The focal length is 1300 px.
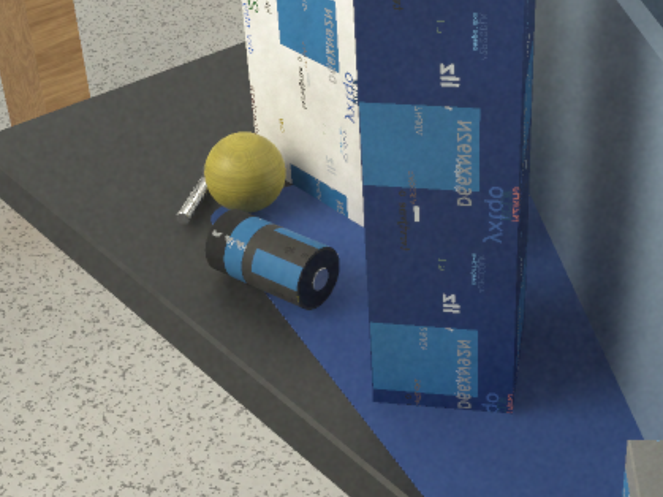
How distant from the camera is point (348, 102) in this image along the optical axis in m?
0.663

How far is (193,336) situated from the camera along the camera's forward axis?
64.4cm

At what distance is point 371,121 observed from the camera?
50.1cm

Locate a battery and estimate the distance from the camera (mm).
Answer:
(272, 258), 632 mm

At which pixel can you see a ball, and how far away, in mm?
[244,171], 691 mm

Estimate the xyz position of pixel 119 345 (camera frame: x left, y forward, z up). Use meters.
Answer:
(0.302, 1.875, -0.139)

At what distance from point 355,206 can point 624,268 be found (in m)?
0.187

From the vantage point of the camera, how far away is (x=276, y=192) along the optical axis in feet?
2.312

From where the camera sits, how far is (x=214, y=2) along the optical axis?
2.869 meters

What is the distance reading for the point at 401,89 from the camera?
490 mm

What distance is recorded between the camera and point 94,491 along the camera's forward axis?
1.635 m

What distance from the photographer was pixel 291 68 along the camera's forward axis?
693 mm

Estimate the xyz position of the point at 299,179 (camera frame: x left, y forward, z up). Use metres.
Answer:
(0.018, 0.732, 0.039)
